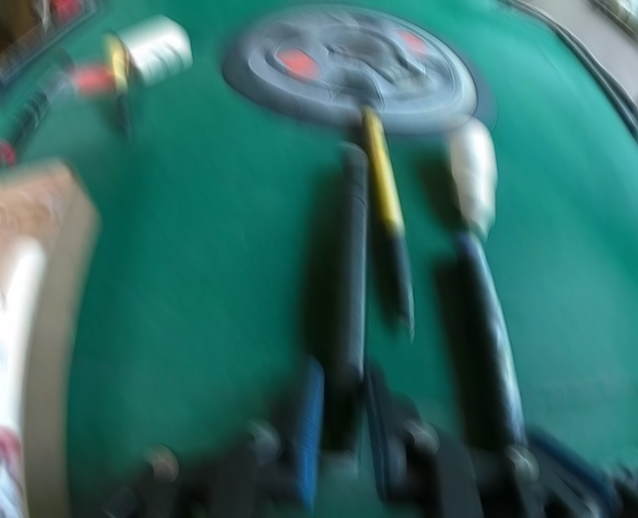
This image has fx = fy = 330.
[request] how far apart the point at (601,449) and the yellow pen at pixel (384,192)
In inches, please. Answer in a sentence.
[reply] A straight line from the point at (601,449) to the yellow pen at pixel (384,192) would be 7.7 inches long.
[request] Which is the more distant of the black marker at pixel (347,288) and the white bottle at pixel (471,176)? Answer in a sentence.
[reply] Given the black marker at pixel (347,288) and the white bottle at pixel (471,176), the farther one from the lens is the white bottle.
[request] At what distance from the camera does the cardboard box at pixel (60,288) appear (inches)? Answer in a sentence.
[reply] The cardboard box at pixel (60,288) is at a depth of 4.4 inches.
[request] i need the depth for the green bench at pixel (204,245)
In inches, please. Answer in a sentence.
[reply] The green bench at pixel (204,245) has a depth from the camera of 5.8 inches.
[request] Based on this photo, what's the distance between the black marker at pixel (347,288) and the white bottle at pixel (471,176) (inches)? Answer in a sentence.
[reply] The direct distance between the black marker at pixel (347,288) and the white bottle at pixel (471,176) works out to 3.6 inches.
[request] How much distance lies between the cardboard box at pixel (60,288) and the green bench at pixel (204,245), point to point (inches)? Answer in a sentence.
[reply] The straight-line distance between the cardboard box at pixel (60,288) and the green bench at pixel (204,245) is 2.8 inches.
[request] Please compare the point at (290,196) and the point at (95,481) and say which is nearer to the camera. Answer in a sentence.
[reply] Depth-wise, of the point at (290,196) and the point at (95,481), the nearer is the point at (95,481).
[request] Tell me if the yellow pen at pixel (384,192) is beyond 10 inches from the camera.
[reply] no
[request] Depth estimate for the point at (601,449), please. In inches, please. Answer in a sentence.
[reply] The point at (601,449) is at a depth of 4.4 inches.
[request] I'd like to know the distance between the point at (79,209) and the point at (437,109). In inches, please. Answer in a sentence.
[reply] A straight line from the point at (79,209) to the point at (437,109) would be 9.0 inches long.
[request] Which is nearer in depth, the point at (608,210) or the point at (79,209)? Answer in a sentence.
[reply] For the point at (608,210) versus the point at (79,209), closer to the camera is the point at (79,209).
